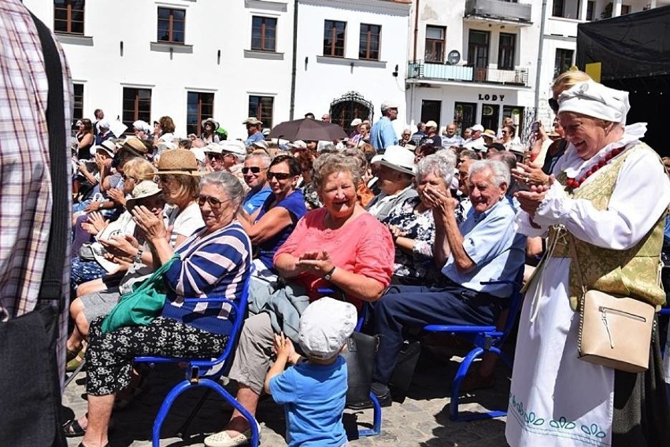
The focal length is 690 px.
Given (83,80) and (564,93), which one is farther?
(83,80)

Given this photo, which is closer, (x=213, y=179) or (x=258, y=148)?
(x=213, y=179)

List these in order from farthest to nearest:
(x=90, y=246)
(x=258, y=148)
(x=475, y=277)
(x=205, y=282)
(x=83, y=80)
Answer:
(x=83, y=80)
(x=258, y=148)
(x=90, y=246)
(x=475, y=277)
(x=205, y=282)

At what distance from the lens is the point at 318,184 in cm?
422

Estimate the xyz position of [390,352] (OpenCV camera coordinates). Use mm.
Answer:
(345, 800, 4258)

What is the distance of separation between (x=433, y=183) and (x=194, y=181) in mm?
1609

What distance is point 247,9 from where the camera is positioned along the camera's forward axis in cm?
2649

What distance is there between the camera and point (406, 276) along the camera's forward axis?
4863mm

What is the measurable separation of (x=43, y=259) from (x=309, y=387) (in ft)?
6.05

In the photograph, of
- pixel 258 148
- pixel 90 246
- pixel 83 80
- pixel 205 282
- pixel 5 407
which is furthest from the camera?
pixel 83 80

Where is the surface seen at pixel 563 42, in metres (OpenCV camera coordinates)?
(11.06, -8.79, 33.39)

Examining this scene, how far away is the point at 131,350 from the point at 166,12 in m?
24.2

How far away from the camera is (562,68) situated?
3342 cm

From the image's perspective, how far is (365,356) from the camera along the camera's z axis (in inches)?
142

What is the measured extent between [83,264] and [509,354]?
3127 millimetres

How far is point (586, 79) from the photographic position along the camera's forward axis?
3.42 m

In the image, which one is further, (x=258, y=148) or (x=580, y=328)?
(x=258, y=148)

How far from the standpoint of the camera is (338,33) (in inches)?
1115

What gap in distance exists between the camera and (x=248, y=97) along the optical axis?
27079mm

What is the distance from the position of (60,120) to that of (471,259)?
10.5 feet

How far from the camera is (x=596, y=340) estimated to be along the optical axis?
110 inches

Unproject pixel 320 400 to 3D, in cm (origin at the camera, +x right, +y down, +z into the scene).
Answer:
(-7, 78, 302)

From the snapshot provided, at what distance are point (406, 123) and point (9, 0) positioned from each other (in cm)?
2948
